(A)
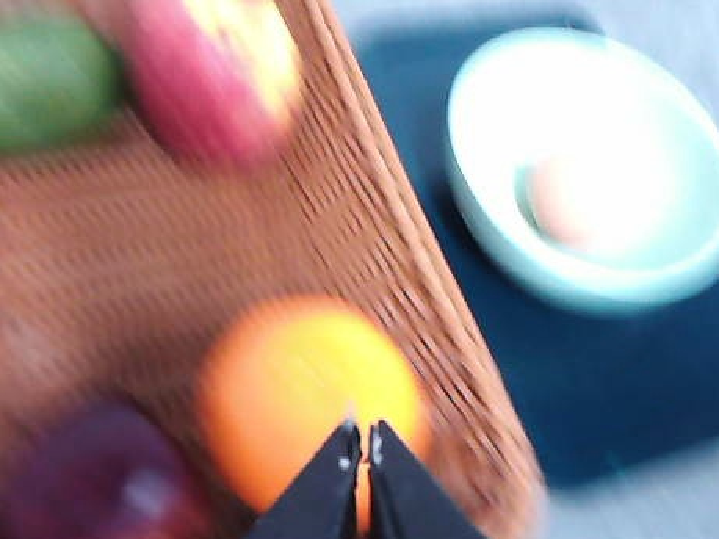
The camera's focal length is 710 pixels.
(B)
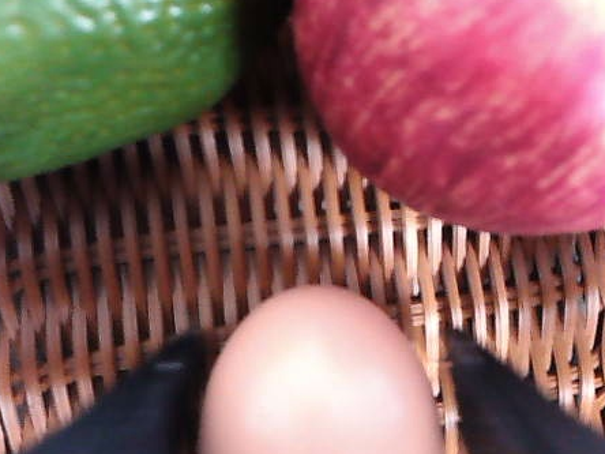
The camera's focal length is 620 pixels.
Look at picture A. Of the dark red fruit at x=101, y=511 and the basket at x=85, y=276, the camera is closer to the dark red fruit.
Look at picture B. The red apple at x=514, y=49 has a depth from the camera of 6.0 cm.
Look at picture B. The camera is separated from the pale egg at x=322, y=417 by 9.6 cm.
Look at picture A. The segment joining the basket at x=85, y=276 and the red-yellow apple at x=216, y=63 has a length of 10.5 cm.
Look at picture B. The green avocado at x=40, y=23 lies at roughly 7.6 cm from the camera.
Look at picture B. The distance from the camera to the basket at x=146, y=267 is 13.2 cm.
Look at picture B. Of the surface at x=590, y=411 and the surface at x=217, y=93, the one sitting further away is the surface at x=590, y=411.
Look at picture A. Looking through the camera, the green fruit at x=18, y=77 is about 28.4 cm away.
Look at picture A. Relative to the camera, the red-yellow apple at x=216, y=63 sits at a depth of 28.5 cm.
